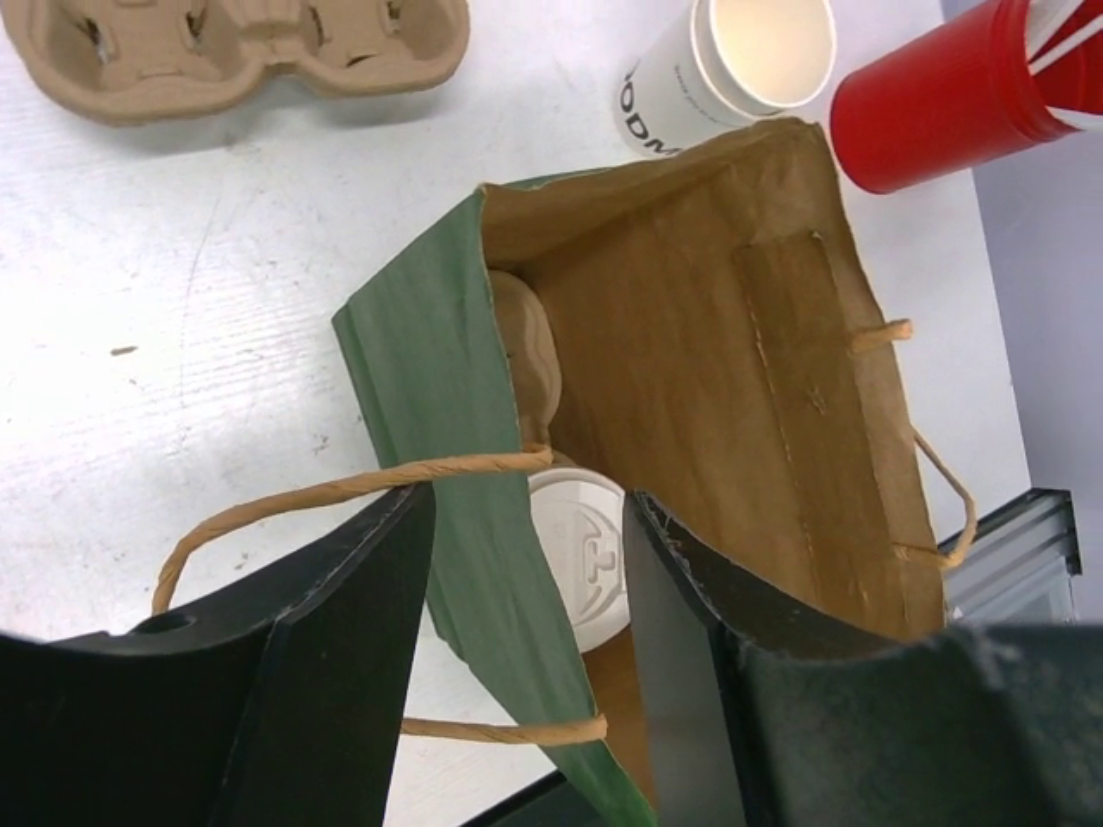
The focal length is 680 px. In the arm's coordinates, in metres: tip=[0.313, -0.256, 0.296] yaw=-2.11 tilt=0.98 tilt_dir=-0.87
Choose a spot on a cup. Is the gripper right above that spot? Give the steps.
Cup: at (733, 64)
Spot straight below the gripper: (342, 458)
Error right in the picture ~ 0.182 m
Error up in the picture ~ 0.216 m
Picture right, in the arm's axes = (cos(yaw), sin(yaw)) = (cos(-2.11), sin(-2.11)) = (-0.513, -0.858)
Picture up, in the arm's axes = (-sin(yaw), cos(yaw)) = (0.858, -0.513)
Move = error right * picture right + error up * picture up = 0.182 * (-0.513, -0.858) + 0.216 * (0.858, -0.513) = (0.092, -0.267) m
New position = tip + move = (0.313, -0.256) + (0.092, -0.267) = (0.405, -0.523) m
Length of the move = sqrt(0.092**2 + (-0.267)**2) = 0.282 m
Lined up (within 0.02 m)? 0.282 >= 0.02, so no
